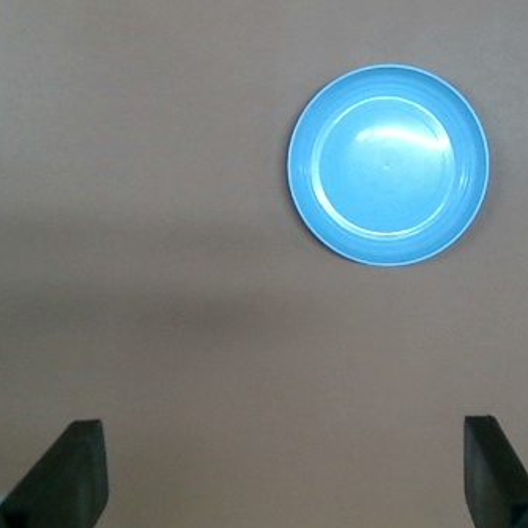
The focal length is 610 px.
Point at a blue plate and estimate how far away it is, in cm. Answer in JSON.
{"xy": [388, 150], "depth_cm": 61.3}
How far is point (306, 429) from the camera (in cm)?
64.2
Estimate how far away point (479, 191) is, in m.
0.60
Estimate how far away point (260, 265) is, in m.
0.63
